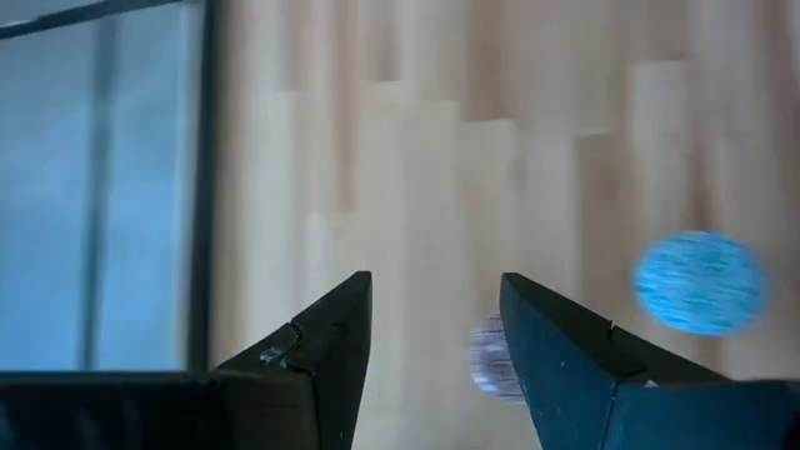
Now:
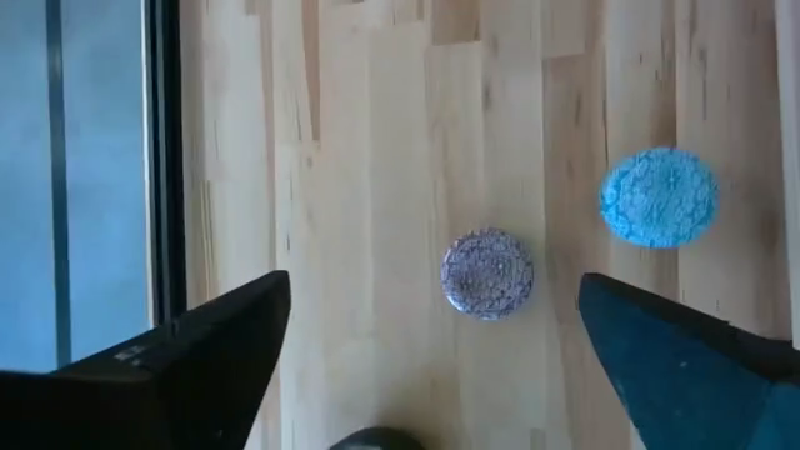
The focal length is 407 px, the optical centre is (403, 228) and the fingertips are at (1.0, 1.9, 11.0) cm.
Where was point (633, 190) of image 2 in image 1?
[673, 274]
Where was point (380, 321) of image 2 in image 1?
[407, 398]
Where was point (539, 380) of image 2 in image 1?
out of view
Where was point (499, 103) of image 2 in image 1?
[528, 177]
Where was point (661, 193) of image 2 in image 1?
[703, 278]
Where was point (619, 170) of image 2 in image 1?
[656, 253]
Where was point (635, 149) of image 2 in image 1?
[671, 227]
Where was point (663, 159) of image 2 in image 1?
[701, 243]
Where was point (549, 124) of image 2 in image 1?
[580, 200]
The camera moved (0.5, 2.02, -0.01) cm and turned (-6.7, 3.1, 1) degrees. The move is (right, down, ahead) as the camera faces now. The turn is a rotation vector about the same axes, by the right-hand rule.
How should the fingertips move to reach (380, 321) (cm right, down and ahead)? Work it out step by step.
In image 1: (407, 398)
Lens distortion: small
Corrected for the turn = (407, 398) rotated by (6.7, -3.1, -1) degrees = (388, 345)
Parallax in y = 345 - 321 = 24 px
Pixels from centre = 345 - 228 = 117 px
Depth = (focal length · move down - pixels from centre · move ahead) / parallax = (407 · 2.02 - 117 · (-0.01)) / 24 = (822.14 - (-1.17)) / 24 = 823.31 / 24 = 34.3 cm
Right of the camera = (x - centre x) · depth / focal length = (380 - 403) · 34.3 / 407 = -1.9 cm
Down from the camera = (y - centre y) · depth / focal length = (321 - 228) · 34.3 / 407 = 7.8 cm
From the fingertips = (right, down, depth) - fingertips = (-1.9, 7.8, 34.3) - (1.0, 1.9, 11.0) = (-2.9, 5.9, 23.3) cm
Would closing now pinch that exact spot? no
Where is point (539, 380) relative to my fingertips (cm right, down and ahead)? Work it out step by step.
In image 1: out of view, so can't triangulate
Estimated depth ≈ 30.7 cm
Right of the camera ≈ 10.4 cm
Down from the camera ≈ 11.6 cm
From the fingertips = (right, down, depth) - fingertips = (10.4, 11.6, 30.7) - (1.0, 1.9, 11.0) = (9.4, 9.7, 19.7) cm
Would closing now pinch that exact spot? no
